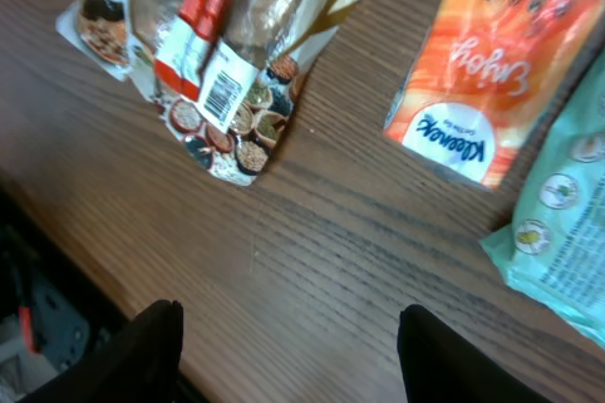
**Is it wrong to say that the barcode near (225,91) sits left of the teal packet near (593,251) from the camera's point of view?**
no

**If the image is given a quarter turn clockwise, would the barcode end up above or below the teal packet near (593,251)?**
above

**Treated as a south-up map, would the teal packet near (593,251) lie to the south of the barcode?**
no

